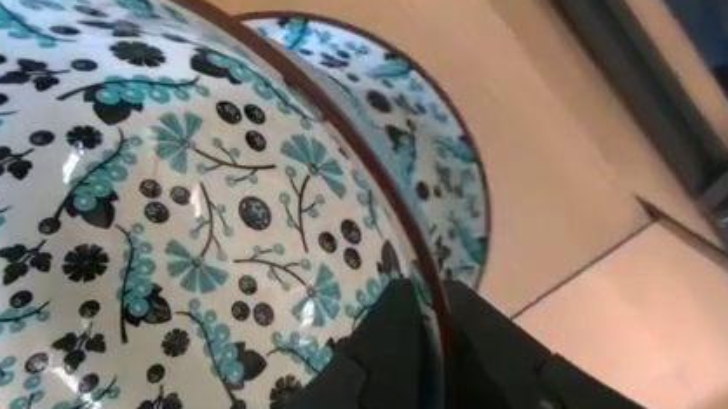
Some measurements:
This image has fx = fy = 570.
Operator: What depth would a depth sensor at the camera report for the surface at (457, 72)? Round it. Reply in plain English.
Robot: Somewhere near 24 cm.
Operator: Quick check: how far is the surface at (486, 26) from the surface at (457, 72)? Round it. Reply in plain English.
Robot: Roughly 2 cm in a straight line.
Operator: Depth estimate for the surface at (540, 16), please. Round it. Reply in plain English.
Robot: The depth is 23 cm.
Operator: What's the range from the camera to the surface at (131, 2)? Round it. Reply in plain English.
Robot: Depth: 10 cm.
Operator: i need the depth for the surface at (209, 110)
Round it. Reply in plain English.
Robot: Depth: 13 cm.
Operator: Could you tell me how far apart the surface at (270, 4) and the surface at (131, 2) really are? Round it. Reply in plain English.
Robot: Close to 14 cm.
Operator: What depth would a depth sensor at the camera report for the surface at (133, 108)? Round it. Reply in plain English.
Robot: Roughly 14 cm.
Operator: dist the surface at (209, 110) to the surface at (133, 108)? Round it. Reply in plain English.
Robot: My estimate is 2 cm.
